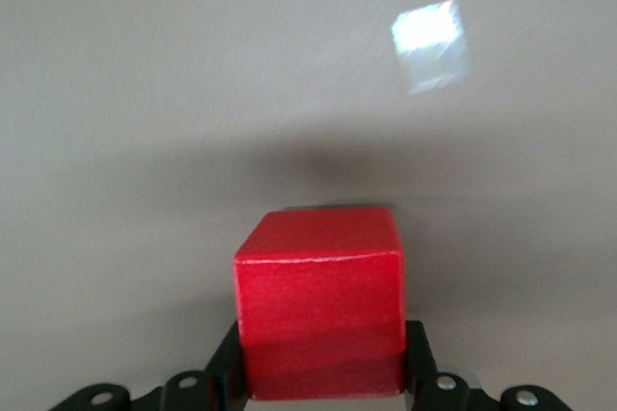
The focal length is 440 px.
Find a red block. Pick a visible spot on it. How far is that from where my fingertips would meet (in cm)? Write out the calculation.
Where the fingertips would meet: pixel (328, 342), depth: about 16.4 cm
Red block: pixel (318, 273), depth: about 12.9 cm
Forward = object depth - fingertip depth = 12.9 - 16.4 = -3.5 cm
Right of the fingertips: about 0.0 cm
Down from the fingertips: about -3.4 cm
Total distance = sqrt(forward^2 + right^2 + down^2) = sqrt((-3.5)^2 + 0.0^2 + (-3.4)^2) = 4.9 cm
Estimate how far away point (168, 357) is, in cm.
19.0
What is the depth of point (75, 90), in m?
0.171
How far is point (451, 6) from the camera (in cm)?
16.6
